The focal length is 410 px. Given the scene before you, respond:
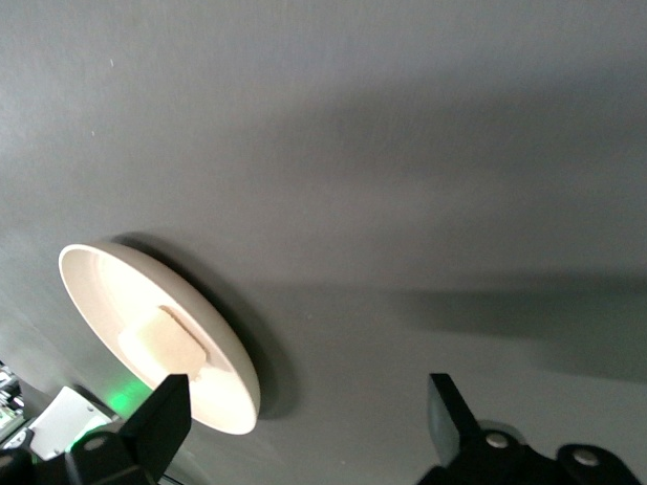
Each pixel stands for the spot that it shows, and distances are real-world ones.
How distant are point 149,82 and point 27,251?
35.1cm

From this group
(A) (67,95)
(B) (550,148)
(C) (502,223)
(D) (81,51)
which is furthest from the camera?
(A) (67,95)

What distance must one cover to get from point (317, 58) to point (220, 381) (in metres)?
0.286

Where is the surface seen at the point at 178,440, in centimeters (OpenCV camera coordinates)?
(-5.1, 7.0, 14.2)

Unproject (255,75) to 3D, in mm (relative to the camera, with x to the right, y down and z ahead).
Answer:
(-26, -64, 155)

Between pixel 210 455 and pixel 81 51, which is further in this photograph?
pixel 210 455

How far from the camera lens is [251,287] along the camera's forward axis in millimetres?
245

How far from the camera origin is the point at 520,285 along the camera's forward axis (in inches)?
5.86

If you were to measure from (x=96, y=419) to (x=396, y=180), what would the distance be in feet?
2.723

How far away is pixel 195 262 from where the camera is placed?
0.261 meters

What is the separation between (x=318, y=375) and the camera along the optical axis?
0.870ft

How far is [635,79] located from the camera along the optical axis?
0.323ft

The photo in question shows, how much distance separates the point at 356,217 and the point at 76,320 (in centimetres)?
46.2

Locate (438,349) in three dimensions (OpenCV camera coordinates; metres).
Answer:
(0.055, 0.051, 0.192)

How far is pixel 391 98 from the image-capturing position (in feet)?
0.437

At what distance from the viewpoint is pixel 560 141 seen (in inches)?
4.52

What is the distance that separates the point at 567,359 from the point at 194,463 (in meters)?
0.635

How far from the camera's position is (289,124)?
160 millimetres

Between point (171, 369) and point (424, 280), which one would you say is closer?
point (424, 280)

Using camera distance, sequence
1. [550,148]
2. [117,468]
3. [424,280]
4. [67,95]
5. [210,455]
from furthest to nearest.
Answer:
1. [210,455]
2. [67,95]
3. [424,280]
4. [550,148]
5. [117,468]

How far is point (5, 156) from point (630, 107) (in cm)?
39.1

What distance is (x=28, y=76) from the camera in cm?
23.5

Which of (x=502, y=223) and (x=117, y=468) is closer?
(x=117, y=468)
